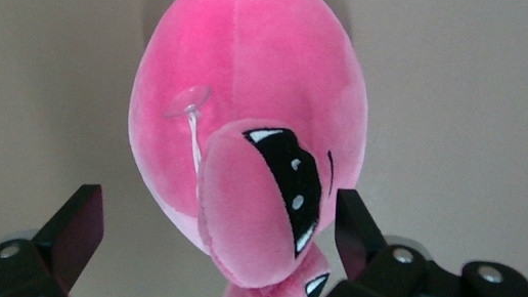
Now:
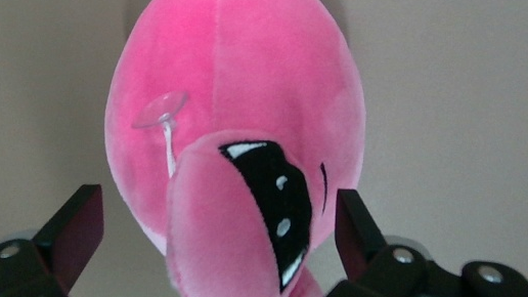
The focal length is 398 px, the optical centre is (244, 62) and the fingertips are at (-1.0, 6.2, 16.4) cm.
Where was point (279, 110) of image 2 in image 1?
[292, 102]
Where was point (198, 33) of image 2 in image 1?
[218, 33]
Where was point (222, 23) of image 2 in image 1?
[240, 24]
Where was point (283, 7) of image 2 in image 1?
[295, 10]
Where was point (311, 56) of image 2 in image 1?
[320, 55]
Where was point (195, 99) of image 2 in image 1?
[218, 92]
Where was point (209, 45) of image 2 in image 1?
[228, 44]
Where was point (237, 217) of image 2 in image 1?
[260, 191]
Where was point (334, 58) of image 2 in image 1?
[340, 57]
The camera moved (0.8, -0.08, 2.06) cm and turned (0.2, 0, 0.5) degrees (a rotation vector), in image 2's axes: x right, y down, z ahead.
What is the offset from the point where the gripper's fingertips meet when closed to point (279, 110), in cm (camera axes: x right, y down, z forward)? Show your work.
Match in image 1: (292, 102)
Lens distortion: small
With the camera's turn undone = (292, 102) rotated by (-0.2, 0, -0.5) degrees = (292, 103)
Parallax in x = 292 − 279 = 13 px
Pixels from centre = 292 − 244 = 48 px
Depth = (focal length × move right − pixels from centre × move ahead) ÷ parallax = (398 × 0.8 − 48 × 2.06) ÷ 13 = (318.4 − 98.88) ÷ 13 = 219.52 ÷ 13 = 16.9 cm
Right of the camera = (x − centre x) × depth ÷ focal length = (279 − 244) × 16.9 ÷ 398 = 1.5 cm
Down from the camera = (y − centre y) × depth ÷ focal length = (110 − 62) × 16.9 ÷ 398 = 2.0 cm
From the fingertips = (right, down, depth) − fingertips = (1.5, 2.0, 16.9) − (-1.0, 6.2, 16.4) = (2.5, -4.2, 0.5) cm
Would closing now pinch that exact spot? no
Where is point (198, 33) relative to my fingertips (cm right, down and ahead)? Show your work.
Match in image 1: (218, 33)
Lens distortion: small
With the camera's turn undone = (218, 33) rotated by (-0.2, 0, -0.5) degrees = (218, 35)
Parallax in x = 218 − 198 = 20 px
Pixels from centre = 218 − 244 = -26 px
Depth = (focal length × move right − pixels from centre × move ahead) ÷ parallax = (398 × 0.8 − (-26) × 2.06) ÷ 20 = (318.4 − (-53.56)) ÷ 20 = 371.96 ÷ 20 = 18.6 cm
Right of the camera = (x − centre x) × depth ÷ focal length = (198 − 244) × 18.6 ÷ 398 = -2.1 cm
Down from the camera = (y − centre y) × depth ÷ focal length = (33 − 62) × 18.6 ÷ 398 = -1.4 cm
From the fingertips = (right, down, depth) − fingertips = (-2.1, -1.4, 18.6) − (-1.0, 6.2, 16.4) = (-1.1, -7.6, 2.2) cm
Would closing now pinch that exact spot? no
